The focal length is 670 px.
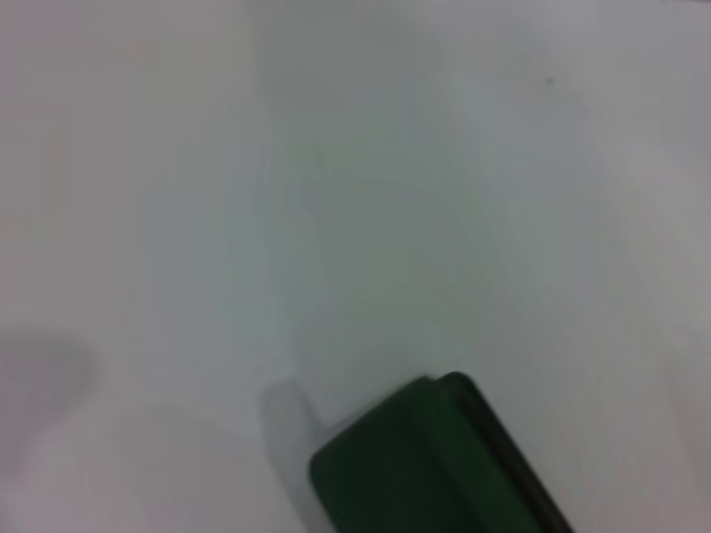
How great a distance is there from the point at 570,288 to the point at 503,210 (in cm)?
5.2

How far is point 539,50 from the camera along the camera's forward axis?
16.36 inches

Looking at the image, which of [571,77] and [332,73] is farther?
[571,77]

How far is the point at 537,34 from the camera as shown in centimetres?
42.1

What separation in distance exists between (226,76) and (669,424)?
278 millimetres

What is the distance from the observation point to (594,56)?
428mm

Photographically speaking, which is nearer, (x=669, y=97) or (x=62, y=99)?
(x=62, y=99)

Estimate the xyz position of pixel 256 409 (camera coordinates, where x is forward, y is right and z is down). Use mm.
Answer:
(281, -38, 58)

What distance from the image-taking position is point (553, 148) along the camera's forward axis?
383 millimetres

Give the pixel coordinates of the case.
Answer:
[433, 468]

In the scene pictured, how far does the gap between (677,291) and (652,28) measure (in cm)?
19.7

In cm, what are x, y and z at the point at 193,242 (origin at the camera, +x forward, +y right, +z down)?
(29.8, -6.8, -1.2)

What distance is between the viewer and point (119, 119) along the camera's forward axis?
31.3cm

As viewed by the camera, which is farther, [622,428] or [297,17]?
[297,17]

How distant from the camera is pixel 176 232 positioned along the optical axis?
11.71 inches

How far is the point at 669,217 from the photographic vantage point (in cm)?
38.7

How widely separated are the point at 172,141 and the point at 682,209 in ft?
0.936

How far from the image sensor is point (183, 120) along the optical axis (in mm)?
322
